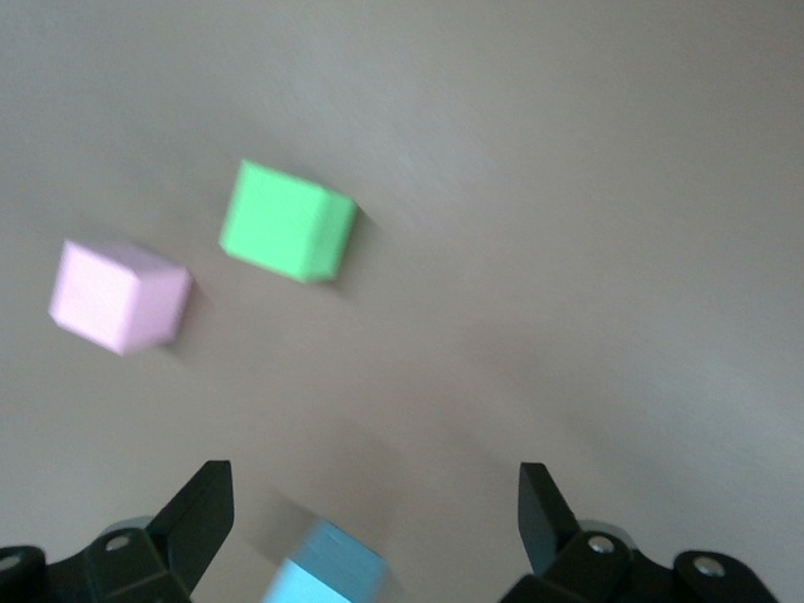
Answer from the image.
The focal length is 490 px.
If x increases rightward in the image, is the image x of the pink block located at (x=118, y=294) minus the image x of the green block located at (x=289, y=225) positive or negative? negative
Would the left-right distance between the green block located at (x=289, y=225) and the pink block located at (x=118, y=294) start shrinking if the green block located at (x=289, y=225) rolled toward the left of the picture? yes
